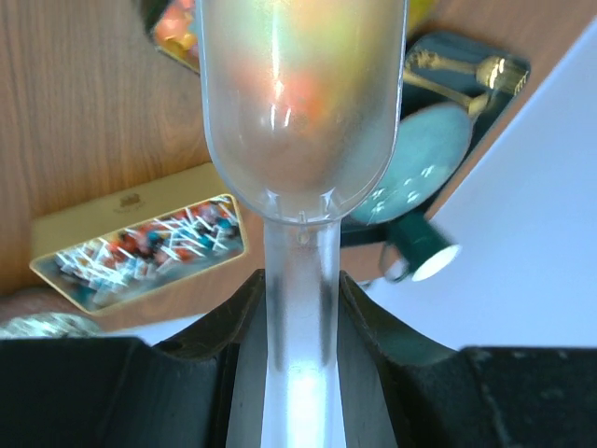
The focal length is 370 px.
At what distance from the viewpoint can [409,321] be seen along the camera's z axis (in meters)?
0.82

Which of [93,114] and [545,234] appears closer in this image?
[93,114]

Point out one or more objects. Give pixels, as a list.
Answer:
- clear plastic scoop (303, 121)

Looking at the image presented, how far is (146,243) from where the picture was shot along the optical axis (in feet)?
1.35

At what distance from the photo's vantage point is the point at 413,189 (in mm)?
587

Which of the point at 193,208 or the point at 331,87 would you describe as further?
the point at 193,208

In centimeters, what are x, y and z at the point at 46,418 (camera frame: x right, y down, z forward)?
(-2.2, 1.6, 3.0)

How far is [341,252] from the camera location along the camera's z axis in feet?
2.20

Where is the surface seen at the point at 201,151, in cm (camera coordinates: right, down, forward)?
(-10.6, -8.0, 37.3)

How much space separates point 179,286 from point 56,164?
0.25 m

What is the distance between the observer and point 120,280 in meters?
0.42

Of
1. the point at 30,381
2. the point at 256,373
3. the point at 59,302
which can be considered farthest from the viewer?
the point at 59,302

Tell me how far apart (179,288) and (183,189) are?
221 millimetres

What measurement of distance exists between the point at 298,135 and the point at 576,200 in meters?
0.59

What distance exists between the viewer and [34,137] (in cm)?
29.0

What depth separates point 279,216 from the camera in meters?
0.12

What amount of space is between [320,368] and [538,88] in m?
0.62

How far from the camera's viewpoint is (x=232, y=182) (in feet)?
0.39
